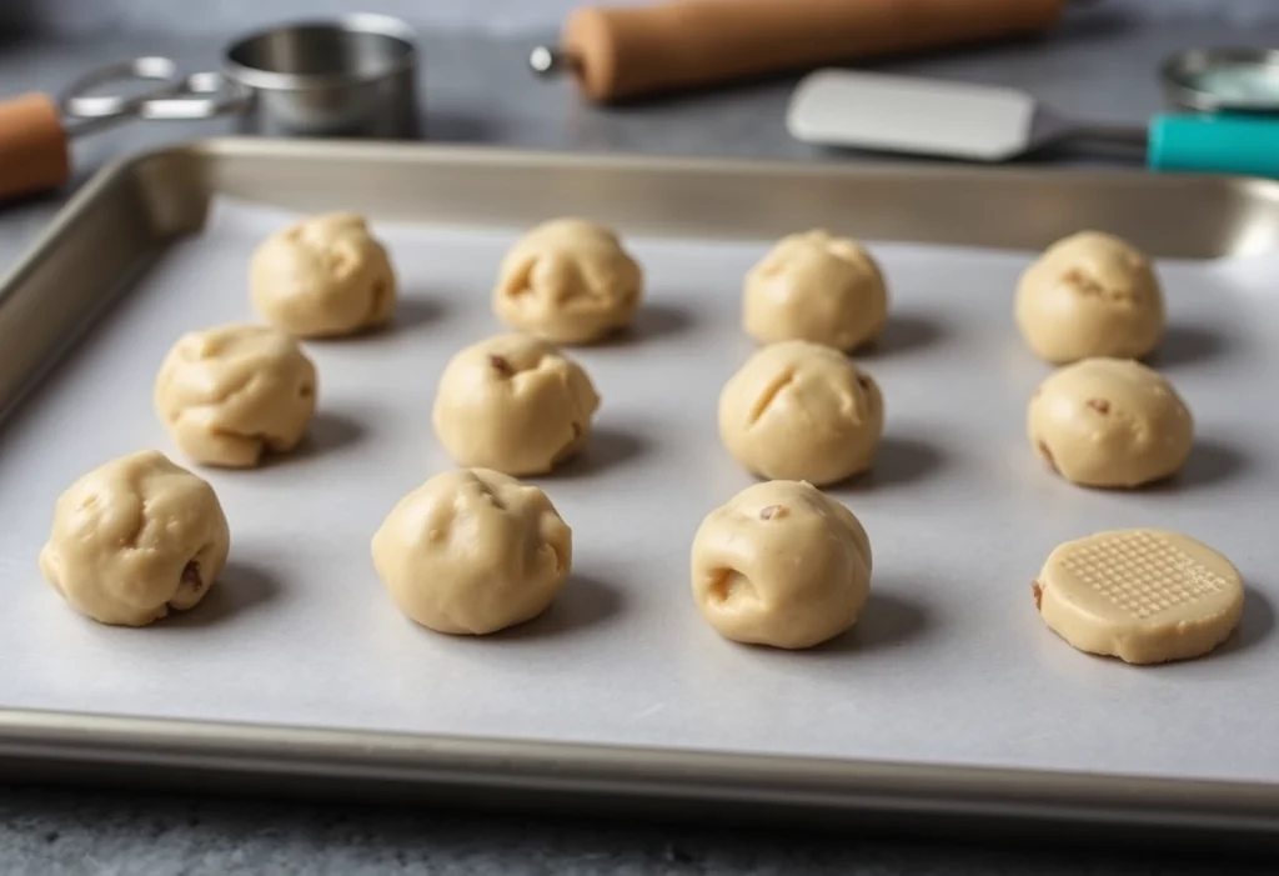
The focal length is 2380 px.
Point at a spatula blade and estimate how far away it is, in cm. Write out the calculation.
Position in the image: (912, 116)
Opposite edges: (792, 104), (1029, 126)
Span in pixels = sqrt((1029 - 792)^2 + (126 - 104)^2) = 238 px
Actual span: about 9.2 cm
Depth = focal length * actual span / span in pixels = 2380 * 9.2 / 238 = 92.0 cm
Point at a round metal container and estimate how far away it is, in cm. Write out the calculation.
Position in the image: (327, 78)
Opposite edges: (227, 78), (415, 78)
Span in pixels = 415 - 227 = 188 px
Actual span: about 7.3 cm
Depth = focal length * actual span / span in pixels = 2380 * 7.3 / 188 = 92.4 cm
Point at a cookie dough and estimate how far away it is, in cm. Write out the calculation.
Position in the image: (1138, 596)
Opposite edges: (1033, 589), (1240, 601)
Span in pixels = sqrt((1240 - 1033)^2 + (601 - 589)^2) = 207 px
Actual span: about 5.6 cm
Depth = focal length * actual span / span in pixels = 2380 * 5.6 / 207 = 64.4 cm
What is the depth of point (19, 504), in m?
0.70
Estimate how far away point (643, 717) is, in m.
0.62
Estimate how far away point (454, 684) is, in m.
0.63
